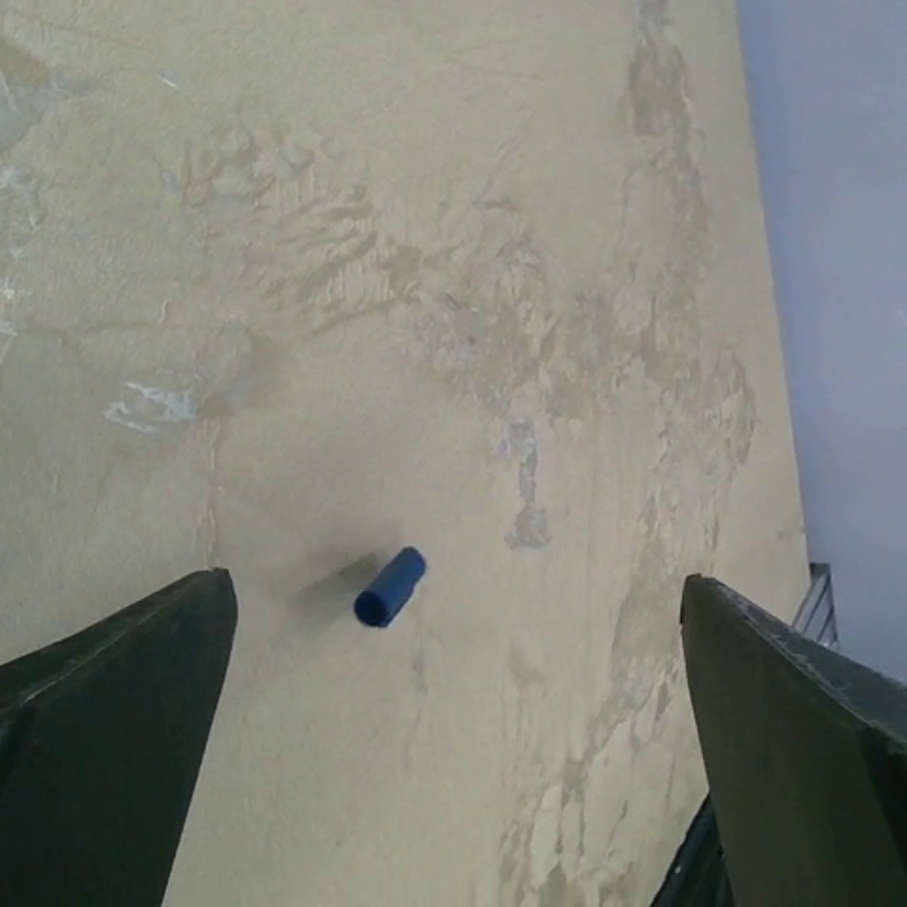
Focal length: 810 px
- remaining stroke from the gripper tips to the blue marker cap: 4.9 cm
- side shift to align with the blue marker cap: 2.4 cm to the left
